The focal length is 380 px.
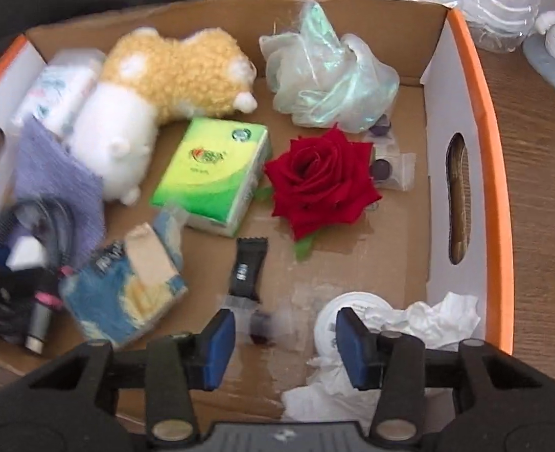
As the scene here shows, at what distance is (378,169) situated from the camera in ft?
0.66

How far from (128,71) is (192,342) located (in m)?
0.18

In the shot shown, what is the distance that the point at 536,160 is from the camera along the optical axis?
20.7 centimetres

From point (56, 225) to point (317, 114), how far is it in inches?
6.58

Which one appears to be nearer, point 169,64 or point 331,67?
point 331,67

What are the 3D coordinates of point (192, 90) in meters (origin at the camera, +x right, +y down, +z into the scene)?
(-0.050, -0.079, 0.211)

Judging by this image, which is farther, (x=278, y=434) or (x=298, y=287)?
(x=298, y=287)

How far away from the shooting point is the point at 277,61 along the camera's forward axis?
7.98 inches

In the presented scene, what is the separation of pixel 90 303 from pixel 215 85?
5.49 inches

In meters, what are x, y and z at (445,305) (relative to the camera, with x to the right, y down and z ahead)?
(0.060, 0.028, 0.124)

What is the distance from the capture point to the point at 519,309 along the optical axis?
170 millimetres

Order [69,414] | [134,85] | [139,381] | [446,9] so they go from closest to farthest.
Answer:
1. [69,414]
2. [139,381]
3. [446,9]
4. [134,85]

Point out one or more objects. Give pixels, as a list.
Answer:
- small clear packet [264, 324]
- white lid [331, 312]

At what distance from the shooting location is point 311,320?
182 mm

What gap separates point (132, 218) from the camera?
221mm

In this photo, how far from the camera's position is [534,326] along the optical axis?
0.539ft

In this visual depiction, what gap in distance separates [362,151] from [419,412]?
15.0 cm

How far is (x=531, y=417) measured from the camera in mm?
50
